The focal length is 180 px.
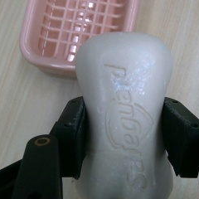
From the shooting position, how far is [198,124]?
0.218 ft

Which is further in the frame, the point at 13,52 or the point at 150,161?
the point at 13,52

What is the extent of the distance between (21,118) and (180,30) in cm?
16.6

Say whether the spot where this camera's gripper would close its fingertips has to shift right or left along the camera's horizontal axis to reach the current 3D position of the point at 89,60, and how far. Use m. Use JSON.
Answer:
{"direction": "left", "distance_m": 0.018}

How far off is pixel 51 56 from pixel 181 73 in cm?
11.4

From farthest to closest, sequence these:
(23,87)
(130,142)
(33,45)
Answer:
(23,87) → (33,45) → (130,142)

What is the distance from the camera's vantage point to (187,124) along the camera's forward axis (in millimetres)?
66

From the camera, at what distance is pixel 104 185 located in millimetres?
73

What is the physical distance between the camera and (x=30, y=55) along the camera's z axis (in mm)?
138

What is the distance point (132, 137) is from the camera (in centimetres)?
7.3

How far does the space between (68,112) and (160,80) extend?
0.139 ft

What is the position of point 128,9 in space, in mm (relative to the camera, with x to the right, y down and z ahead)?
(22, -68, 135)

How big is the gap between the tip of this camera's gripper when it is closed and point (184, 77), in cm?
8.0

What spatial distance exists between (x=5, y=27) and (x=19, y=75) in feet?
0.16

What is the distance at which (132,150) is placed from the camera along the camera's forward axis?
0.237 feet

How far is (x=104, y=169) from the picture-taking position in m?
0.07

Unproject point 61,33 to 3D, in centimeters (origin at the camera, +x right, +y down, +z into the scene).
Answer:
(-3.3, -5.6, 15.5)

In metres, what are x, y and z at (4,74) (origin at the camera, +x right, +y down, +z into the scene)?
(-0.090, -0.024, 0.174)

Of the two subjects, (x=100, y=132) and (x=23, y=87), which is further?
(x=23, y=87)

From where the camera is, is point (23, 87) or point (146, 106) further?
point (23, 87)

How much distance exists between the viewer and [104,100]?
74mm

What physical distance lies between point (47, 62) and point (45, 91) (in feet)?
0.13

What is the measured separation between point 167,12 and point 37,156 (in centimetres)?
16.5

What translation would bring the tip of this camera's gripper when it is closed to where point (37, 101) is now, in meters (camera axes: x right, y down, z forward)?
(-0.071, -0.006, 0.055)

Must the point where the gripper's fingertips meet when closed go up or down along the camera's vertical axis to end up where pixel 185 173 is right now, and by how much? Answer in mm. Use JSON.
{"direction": "down", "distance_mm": 23}

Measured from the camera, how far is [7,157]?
6.59 inches

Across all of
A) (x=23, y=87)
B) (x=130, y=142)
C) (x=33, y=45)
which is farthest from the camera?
(x=23, y=87)
